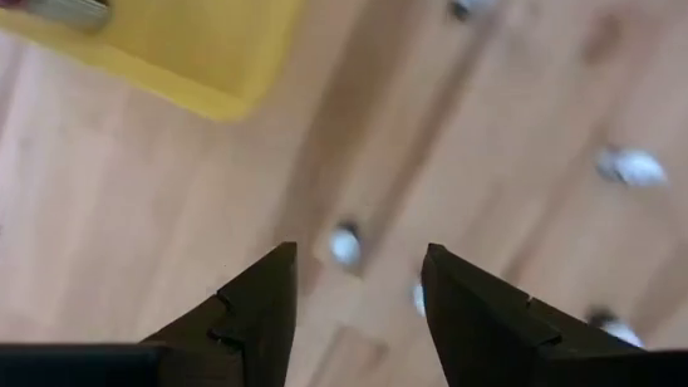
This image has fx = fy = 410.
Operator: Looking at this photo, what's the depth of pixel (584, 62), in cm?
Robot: Roughly 28.2 centimetres.
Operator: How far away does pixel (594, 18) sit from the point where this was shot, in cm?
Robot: Roughly 27.7 centimetres.
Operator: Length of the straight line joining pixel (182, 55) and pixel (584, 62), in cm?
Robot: roughly 28.7 centimetres
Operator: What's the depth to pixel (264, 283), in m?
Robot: 0.078 metres or so.
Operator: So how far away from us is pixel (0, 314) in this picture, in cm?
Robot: I'd say 35.4 centimetres.
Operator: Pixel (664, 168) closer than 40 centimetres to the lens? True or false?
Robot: true
